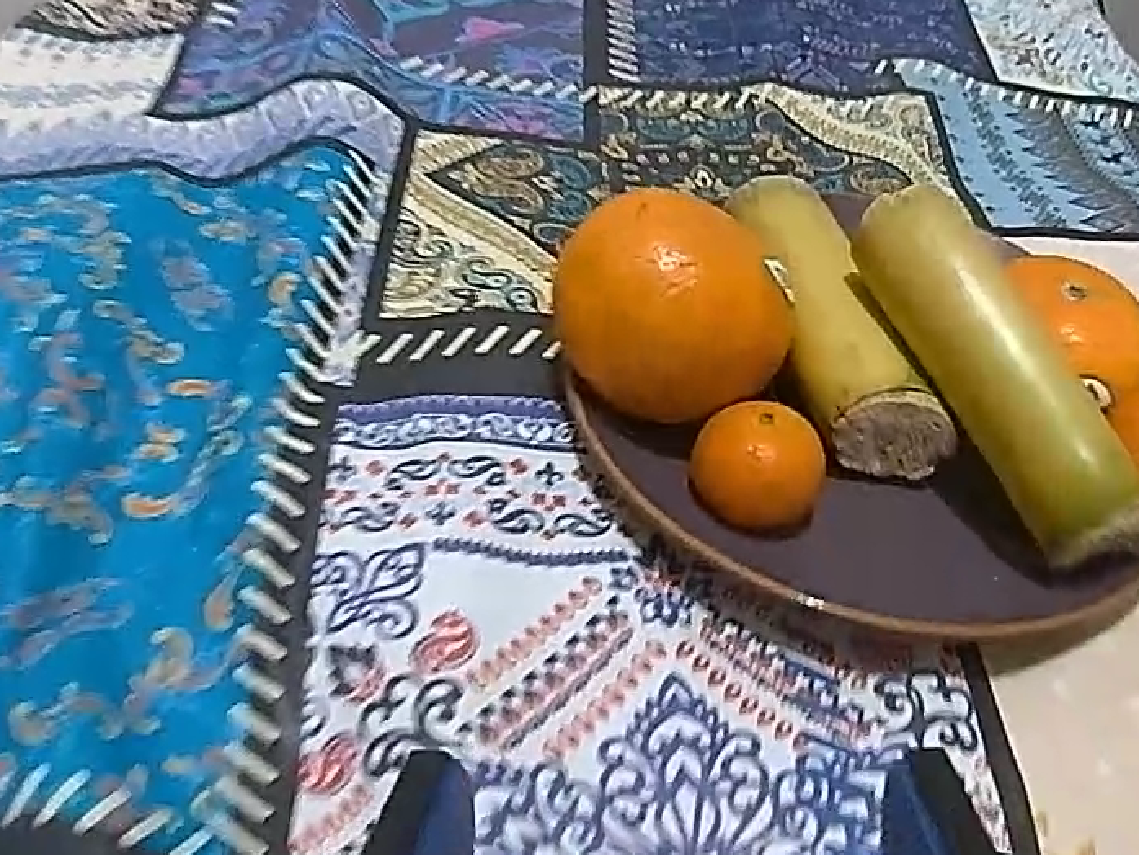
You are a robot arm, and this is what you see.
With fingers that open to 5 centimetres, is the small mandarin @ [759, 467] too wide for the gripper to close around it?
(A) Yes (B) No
B
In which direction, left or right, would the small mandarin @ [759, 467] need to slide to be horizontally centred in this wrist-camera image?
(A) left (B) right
A
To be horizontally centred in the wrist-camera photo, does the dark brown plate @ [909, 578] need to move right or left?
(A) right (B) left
B
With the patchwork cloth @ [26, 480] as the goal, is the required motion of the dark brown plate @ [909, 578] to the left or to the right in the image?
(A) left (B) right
A
